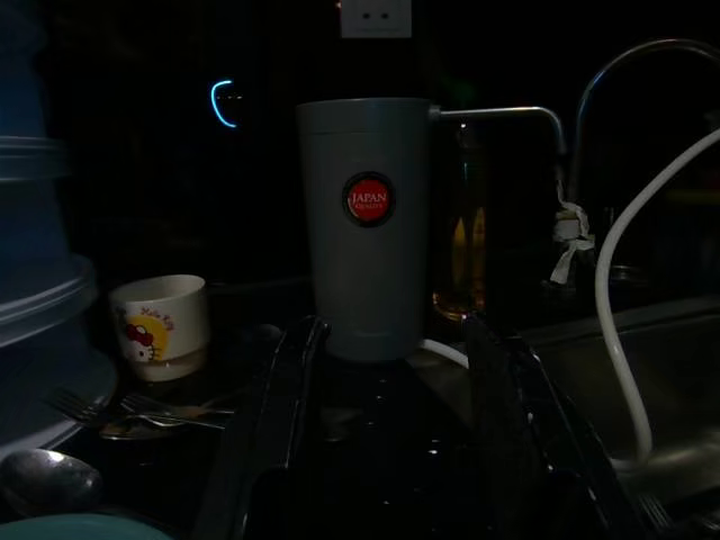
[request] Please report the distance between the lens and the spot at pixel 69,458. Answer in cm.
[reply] 28.0
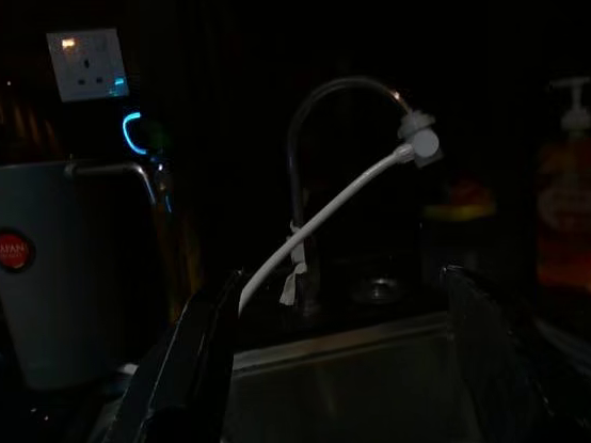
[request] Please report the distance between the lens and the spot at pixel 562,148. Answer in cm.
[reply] 52.1
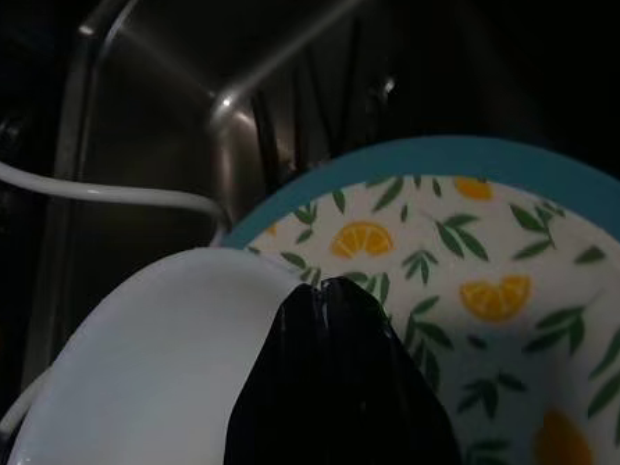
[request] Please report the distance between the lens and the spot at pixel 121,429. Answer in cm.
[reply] 16.4
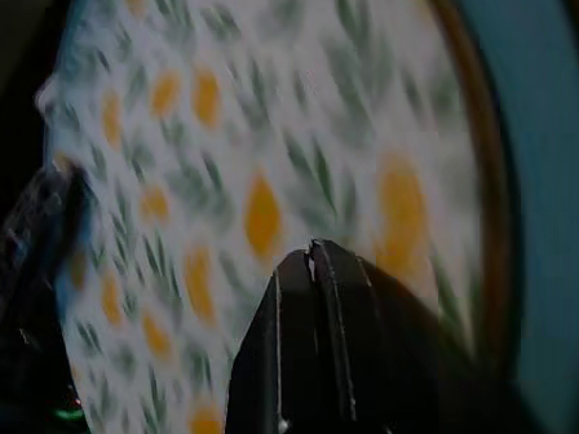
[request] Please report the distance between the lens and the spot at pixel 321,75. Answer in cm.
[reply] 11.5
